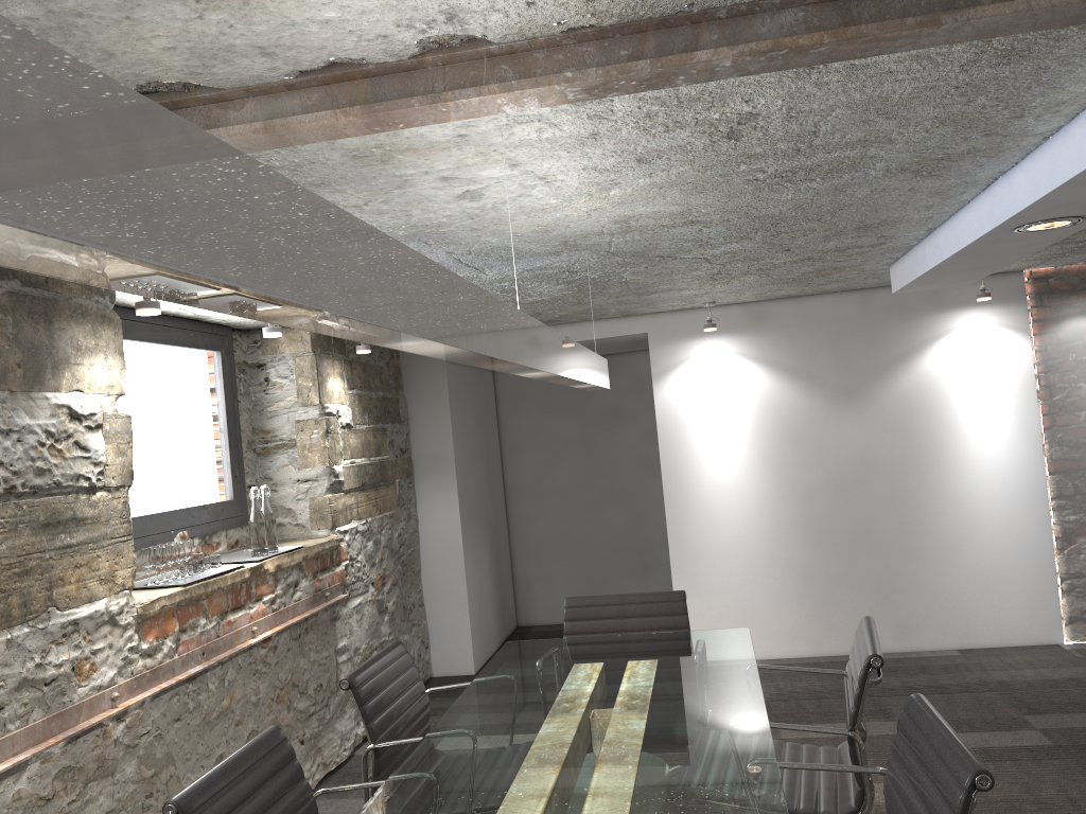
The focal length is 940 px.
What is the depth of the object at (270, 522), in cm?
415.5
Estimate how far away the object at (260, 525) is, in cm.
406.3
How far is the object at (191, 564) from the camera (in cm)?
366.7
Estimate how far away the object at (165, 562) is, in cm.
345.4
